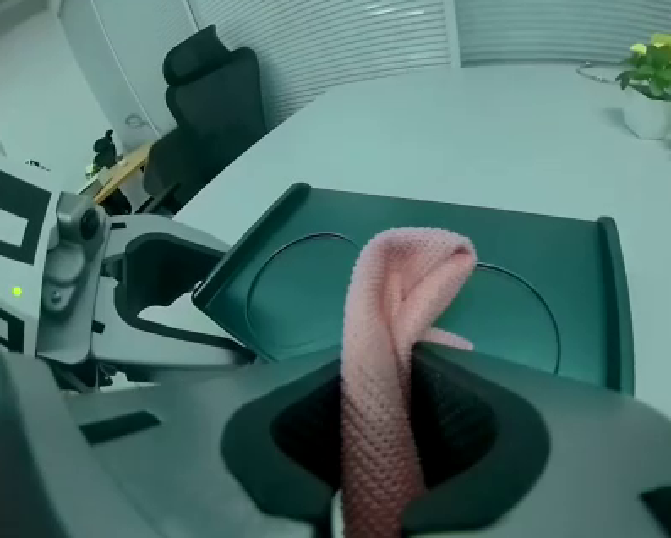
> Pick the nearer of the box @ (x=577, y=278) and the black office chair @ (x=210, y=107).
The box is in front.
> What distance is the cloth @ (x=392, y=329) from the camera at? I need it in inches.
Roughly 3.9 inches from the viewpoint.
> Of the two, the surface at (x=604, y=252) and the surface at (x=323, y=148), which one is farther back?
Farther: the surface at (x=323, y=148)
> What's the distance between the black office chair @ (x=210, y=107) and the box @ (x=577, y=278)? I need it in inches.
That's roughly 48.1 inches.
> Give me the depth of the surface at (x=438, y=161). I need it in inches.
That's 11.5 inches.
